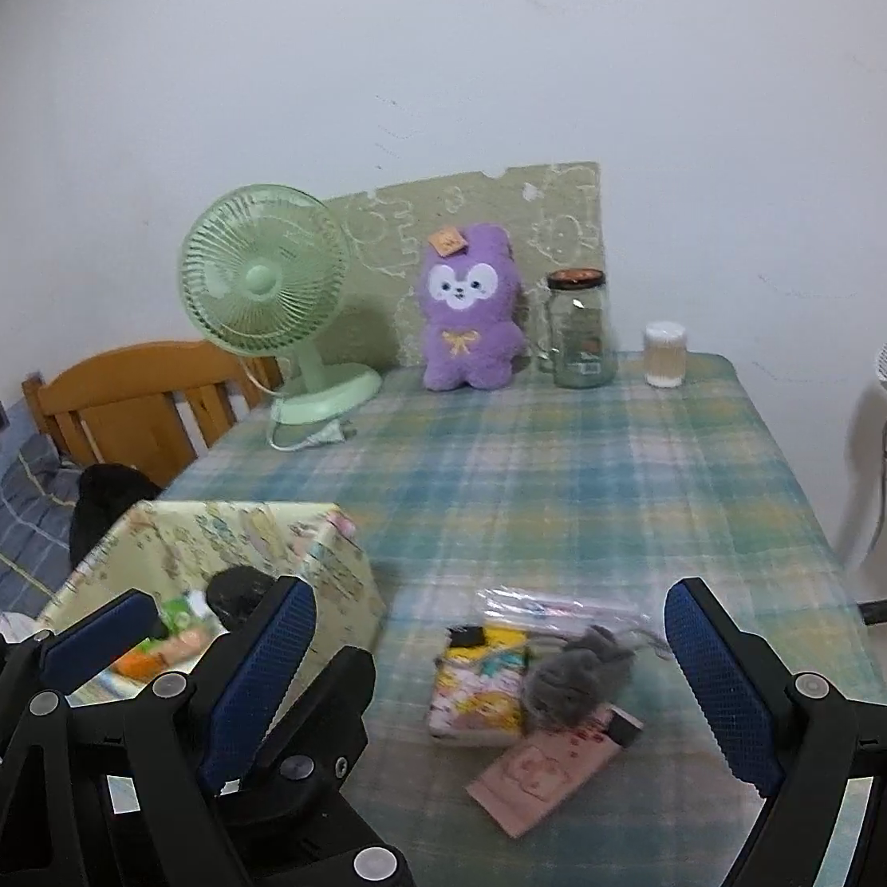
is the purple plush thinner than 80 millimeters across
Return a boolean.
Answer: false
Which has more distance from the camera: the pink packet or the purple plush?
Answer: the purple plush
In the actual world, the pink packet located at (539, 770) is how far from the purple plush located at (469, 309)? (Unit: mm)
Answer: 520 millimeters
